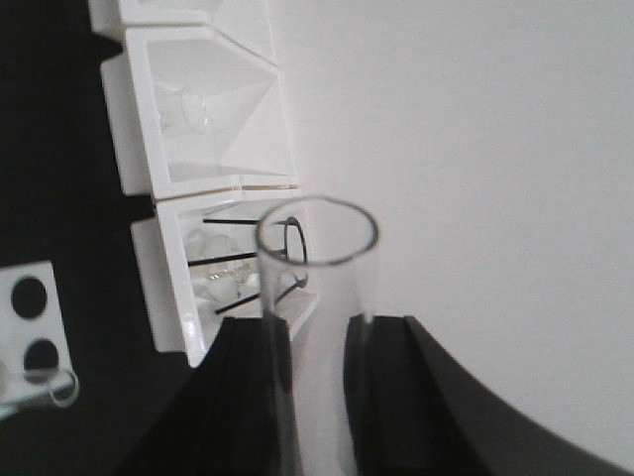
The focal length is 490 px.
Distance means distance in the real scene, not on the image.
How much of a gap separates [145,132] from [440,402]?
425 millimetres

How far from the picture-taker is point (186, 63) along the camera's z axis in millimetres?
537

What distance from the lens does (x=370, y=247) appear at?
0.690m

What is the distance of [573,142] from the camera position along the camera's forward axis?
56.4 centimetres

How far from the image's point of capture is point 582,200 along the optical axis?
566 millimetres

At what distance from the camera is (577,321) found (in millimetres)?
580

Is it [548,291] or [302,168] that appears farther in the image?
[302,168]

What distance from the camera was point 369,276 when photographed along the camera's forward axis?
64.6cm

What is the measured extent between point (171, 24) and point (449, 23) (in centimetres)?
32.1

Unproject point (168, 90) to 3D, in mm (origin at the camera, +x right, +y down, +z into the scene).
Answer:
(-181, -161, 601)

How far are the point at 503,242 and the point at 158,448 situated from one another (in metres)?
0.575

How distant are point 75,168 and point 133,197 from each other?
69 mm

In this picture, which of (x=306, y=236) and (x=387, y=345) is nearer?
(x=387, y=345)

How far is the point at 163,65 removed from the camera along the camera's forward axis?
1.720ft

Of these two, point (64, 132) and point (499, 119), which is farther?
point (499, 119)

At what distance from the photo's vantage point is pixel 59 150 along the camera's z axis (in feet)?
1.486

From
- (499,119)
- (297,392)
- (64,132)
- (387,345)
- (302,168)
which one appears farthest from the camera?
(302,168)

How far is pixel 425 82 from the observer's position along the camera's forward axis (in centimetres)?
60.0

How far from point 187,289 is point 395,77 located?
361 mm

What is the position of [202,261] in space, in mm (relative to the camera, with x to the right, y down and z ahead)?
(-118, 40, 504)

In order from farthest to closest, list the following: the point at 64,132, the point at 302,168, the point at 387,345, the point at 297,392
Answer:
the point at 302,168
the point at 297,392
the point at 64,132
the point at 387,345

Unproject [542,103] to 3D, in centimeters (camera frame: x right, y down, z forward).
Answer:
(25.8, -13.7, 56.8)

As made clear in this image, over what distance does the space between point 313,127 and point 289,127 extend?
33mm
